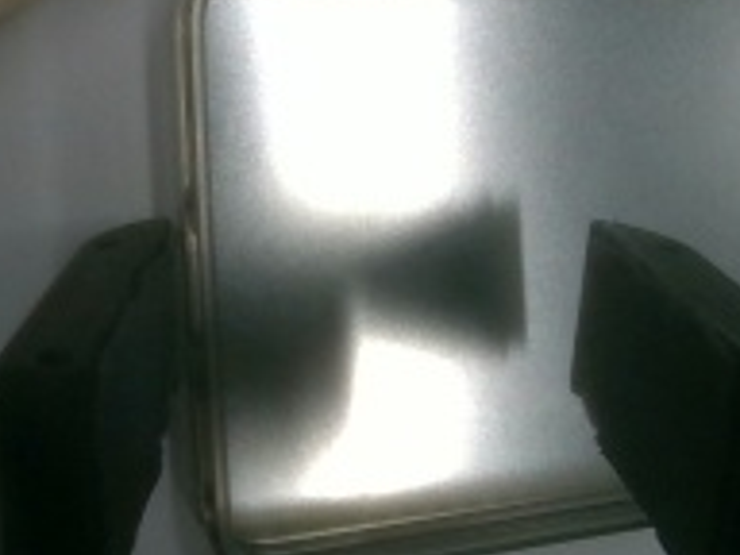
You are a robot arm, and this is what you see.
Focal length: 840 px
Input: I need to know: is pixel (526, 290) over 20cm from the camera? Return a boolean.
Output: false
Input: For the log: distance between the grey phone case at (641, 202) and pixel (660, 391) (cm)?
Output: 5.3cm
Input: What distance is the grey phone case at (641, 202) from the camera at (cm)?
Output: 12.8cm
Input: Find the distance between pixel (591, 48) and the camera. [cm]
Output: 12.0cm
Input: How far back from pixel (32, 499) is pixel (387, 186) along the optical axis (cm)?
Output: 5.0cm
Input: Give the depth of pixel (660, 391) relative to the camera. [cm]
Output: 8.1cm
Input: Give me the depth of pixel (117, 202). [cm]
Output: 10.3cm
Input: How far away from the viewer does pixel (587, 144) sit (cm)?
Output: 12.3cm
